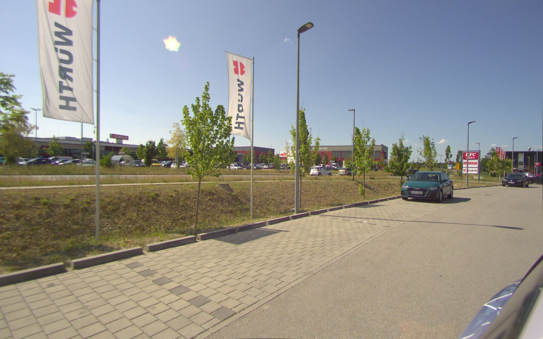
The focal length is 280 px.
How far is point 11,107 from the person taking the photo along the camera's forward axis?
674 centimetres

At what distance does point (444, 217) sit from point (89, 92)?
458 inches

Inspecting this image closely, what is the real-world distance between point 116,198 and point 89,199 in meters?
0.96

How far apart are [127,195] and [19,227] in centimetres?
377

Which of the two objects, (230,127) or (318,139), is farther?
(318,139)

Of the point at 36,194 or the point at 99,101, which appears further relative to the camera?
the point at 36,194

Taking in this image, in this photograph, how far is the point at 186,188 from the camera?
14223 mm

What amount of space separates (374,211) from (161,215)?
849cm

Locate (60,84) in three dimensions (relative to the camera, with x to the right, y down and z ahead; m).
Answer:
(-6.30, -2.39, 8.54)

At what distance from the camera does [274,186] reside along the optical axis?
19473mm

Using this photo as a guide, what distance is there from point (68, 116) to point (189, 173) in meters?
4.11

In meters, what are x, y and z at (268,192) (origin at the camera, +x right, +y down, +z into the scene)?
(0.03, 1.59, 17.89)

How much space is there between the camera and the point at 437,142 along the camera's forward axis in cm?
3027

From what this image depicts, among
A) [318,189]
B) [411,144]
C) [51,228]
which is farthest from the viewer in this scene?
[411,144]

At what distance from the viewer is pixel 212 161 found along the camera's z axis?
38.8 ft

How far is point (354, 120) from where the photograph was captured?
28.8m

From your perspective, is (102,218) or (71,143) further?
(71,143)

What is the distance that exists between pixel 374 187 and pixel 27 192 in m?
26.7

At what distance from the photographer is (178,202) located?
12946 millimetres

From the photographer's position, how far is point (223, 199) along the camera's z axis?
1464 centimetres

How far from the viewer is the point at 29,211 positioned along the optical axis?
903cm

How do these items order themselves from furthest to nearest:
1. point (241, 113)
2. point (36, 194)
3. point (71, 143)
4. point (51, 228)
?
1. point (71, 143)
2. point (241, 113)
3. point (36, 194)
4. point (51, 228)

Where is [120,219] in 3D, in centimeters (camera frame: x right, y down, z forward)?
(-559, 196, 1068)
